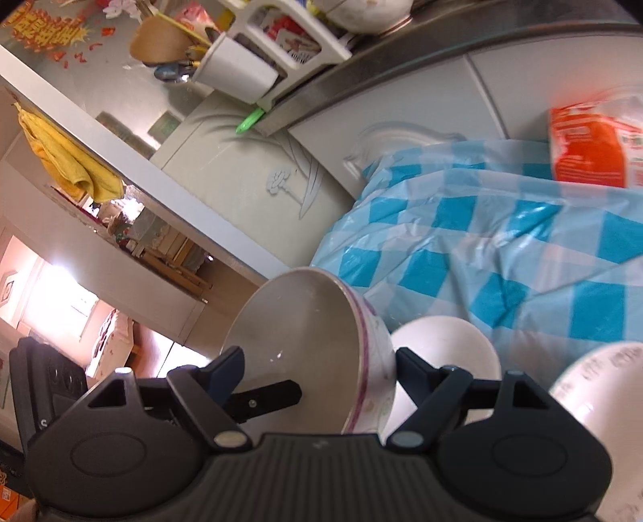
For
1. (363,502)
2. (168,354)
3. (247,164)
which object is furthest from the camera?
(168,354)

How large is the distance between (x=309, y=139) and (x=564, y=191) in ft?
1.525

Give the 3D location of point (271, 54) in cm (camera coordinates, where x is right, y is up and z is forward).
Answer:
(-7.4, 34.8, 36.1)

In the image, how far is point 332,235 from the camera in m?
0.436

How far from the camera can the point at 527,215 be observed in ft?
0.827

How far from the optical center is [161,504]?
0.113 feet

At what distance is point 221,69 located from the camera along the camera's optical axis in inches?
14.37

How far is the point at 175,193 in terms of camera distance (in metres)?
0.500

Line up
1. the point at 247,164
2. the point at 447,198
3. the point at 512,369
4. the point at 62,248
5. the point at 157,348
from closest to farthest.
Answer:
1. the point at 512,369
2. the point at 447,198
3. the point at 247,164
4. the point at 62,248
5. the point at 157,348

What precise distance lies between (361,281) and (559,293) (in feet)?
0.768

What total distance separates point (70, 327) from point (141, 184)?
5675 mm

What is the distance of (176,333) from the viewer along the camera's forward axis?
2.355m

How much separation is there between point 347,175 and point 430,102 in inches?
11.25

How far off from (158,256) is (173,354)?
0.958m

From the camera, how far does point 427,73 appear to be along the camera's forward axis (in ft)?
0.949

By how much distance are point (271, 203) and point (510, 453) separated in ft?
2.185

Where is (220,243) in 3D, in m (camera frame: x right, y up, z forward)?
(-0.196, 0.072, 0.570)

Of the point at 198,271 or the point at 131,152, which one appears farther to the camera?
the point at 198,271

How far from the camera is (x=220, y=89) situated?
1.376 feet

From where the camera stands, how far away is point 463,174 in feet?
1.097

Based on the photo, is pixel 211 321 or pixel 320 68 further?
pixel 211 321

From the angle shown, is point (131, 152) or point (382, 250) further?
point (131, 152)

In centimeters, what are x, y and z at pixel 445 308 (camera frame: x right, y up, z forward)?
(12.5, -2.8, 27.9)
